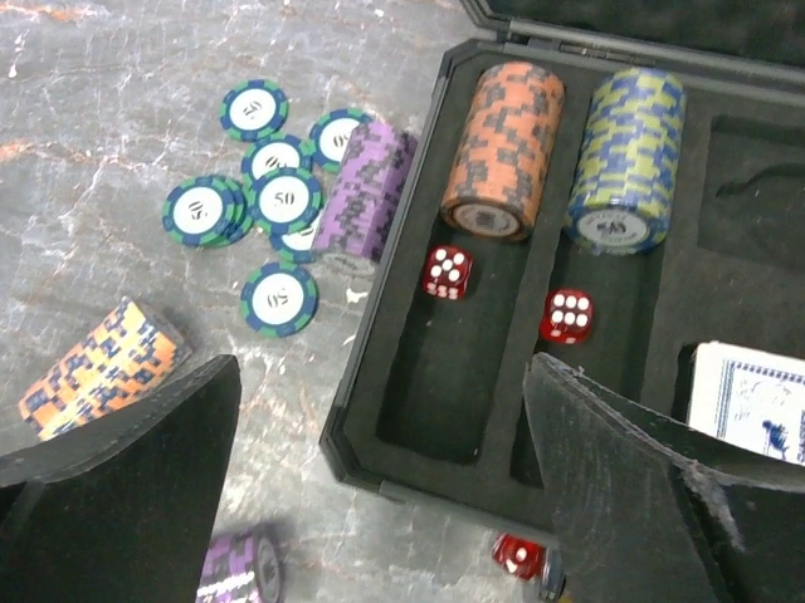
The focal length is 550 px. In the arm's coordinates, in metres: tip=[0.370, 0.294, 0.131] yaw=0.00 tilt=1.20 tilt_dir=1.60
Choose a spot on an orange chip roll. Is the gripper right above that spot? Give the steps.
Orange chip roll: at (491, 200)
Spot straight below the gripper: (397, 400)
Gap right in the image ~ 0.039 m
Gap up in the image ~ 0.073 m
Image right, in the arm's axes = (cos(yaw), sin(yaw)) = (cos(0.00), sin(0.00)) = (1.000, 0.000)
Image up, in the arm's axes = (-sin(yaw), cos(yaw)) = (0.000, 1.000)
Move = gap right * image right + gap up * image up = 0.039 * (1.000, 0.000) + 0.073 * (0.000, 1.000) = (0.039, 0.073) m
New position = tip + move = (0.370, 0.294) + (0.039, 0.073) = (0.409, 0.367) m
Length of the move = sqrt(0.039**2 + 0.073**2) = 0.083 m
Lined up (within 0.02 m)? 0.083 >= 0.02, so no
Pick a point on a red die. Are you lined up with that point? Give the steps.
Red die: at (447, 270)
Spot straight below the gripper: (397, 400)
Gap right in the image ~ 0.021 m
Gap up in the image ~ 0.052 m
Image right, in the arm's axes = (cos(yaw), sin(yaw)) = (cos(0.00), sin(0.00)) = (1.000, 0.000)
Image up, in the arm's axes = (-sin(yaw), cos(yaw)) = (0.000, 1.000)
Move = gap right * image right + gap up * image up = 0.021 * (1.000, 0.000) + 0.052 * (0.000, 1.000) = (0.021, 0.052) m
New position = tip + move = (0.370, 0.294) + (0.021, 0.052) = (0.391, 0.346) m
Length of the move = sqrt(0.021**2 + 0.052**2) = 0.056 m
Lined up (within 0.02 m)? 0.056 >= 0.02, so no
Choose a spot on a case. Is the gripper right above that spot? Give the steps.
Case: at (784, 269)
Spot straight below the gripper: (397, 400)
Gap right in the image ~ 0.152 m
Gap up in the image ~ 0.046 m
Image right, in the arm's axes = (cos(yaw), sin(yaw)) = (cos(0.00), sin(0.00)) = (1.000, 0.000)
Image up, in the arm's axes = (-sin(yaw), cos(yaw)) = (0.000, 1.000)
Move = gap right * image right + gap up * image up = 0.152 * (1.000, 0.000) + 0.046 * (0.000, 1.000) = (0.152, 0.046) m
New position = tip + move = (0.370, 0.294) + (0.152, 0.046) = (0.522, 0.340) m
Length of the move = sqrt(0.152**2 + 0.046**2) = 0.159 m
Lined up (within 0.02 m)? 0.159 >= 0.02, so no
